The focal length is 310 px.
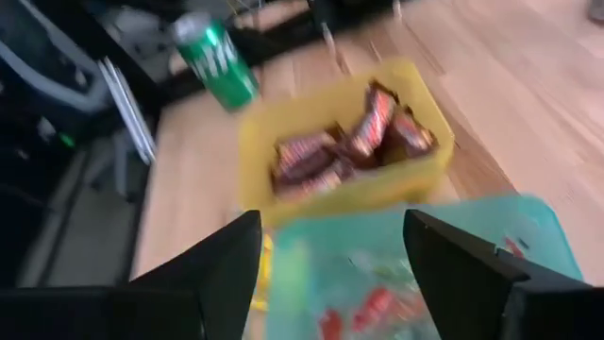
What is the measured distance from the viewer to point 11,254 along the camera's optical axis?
1491 mm

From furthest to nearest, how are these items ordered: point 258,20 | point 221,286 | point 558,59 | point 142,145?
1. point 258,20
2. point 142,145
3. point 558,59
4. point 221,286

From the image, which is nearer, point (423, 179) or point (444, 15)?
point (423, 179)

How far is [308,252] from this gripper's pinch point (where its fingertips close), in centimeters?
15.6

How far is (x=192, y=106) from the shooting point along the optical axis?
0.504 metres

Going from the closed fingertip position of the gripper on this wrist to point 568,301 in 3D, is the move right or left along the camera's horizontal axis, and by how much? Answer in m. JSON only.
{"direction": "right", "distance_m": 0.029}

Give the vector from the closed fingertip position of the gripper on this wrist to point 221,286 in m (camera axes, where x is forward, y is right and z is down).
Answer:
(-0.041, -0.030, 0.008)

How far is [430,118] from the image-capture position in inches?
10.51

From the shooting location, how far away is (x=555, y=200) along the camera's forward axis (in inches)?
9.57

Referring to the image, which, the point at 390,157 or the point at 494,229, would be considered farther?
the point at 390,157

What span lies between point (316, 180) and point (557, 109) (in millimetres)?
235

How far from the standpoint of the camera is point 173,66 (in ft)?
1.950

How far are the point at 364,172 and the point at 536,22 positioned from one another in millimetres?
277

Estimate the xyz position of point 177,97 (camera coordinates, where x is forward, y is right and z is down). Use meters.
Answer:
(0.522, -0.223, -0.124)

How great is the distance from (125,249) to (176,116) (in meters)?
0.225

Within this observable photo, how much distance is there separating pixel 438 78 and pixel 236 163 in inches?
10.45

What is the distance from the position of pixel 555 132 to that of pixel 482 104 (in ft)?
0.224

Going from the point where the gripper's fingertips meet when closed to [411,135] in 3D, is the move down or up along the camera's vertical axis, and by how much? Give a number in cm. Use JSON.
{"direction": "up", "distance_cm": 4.9}

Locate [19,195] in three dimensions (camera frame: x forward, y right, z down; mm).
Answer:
(1596, -1523, 132)

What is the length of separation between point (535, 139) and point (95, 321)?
1.103 feet

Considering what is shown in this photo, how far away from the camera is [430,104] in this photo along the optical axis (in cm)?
26.7

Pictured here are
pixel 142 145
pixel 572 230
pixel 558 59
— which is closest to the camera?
pixel 572 230

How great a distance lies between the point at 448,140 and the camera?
0.240m

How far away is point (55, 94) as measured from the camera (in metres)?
1.272

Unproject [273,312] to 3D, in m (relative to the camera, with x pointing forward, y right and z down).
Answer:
(0.215, -0.025, 0.100)

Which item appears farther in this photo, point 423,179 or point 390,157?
point 390,157

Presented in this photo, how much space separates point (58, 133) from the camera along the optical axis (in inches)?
22.49
